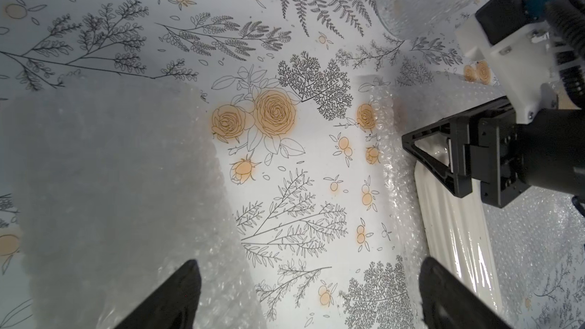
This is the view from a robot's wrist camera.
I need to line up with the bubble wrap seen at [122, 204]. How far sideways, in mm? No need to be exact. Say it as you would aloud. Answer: seventy-nine millimetres left
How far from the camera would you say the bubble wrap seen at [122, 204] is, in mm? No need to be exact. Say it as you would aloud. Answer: one hundred three millimetres
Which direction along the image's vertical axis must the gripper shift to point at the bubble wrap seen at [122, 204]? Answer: up
